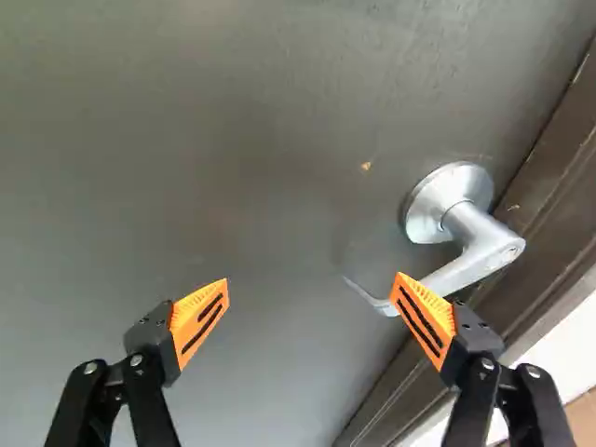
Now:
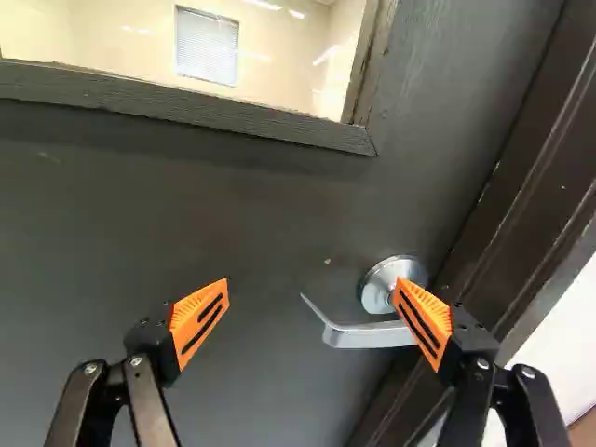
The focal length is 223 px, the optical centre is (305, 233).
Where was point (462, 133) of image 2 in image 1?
out of view
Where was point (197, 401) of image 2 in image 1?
[211, 344]
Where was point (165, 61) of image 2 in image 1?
out of view
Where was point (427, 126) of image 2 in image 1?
out of view
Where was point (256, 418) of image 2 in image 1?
[276, 364]
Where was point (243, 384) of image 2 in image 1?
[261, 325]
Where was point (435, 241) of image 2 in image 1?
[509, 142]
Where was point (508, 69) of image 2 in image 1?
out of view
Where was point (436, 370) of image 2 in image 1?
on the gripper
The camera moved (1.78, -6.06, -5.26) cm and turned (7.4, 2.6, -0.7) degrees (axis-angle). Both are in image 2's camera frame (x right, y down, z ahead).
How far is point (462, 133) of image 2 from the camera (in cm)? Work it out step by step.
Same point in image 1: out of view, so can't triangulate
Depth ≈ 20.5 cm
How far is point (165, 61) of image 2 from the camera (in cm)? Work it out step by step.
Same point in image 1: out of view, so can't triangulate
Depth ≈ 15.2 cm
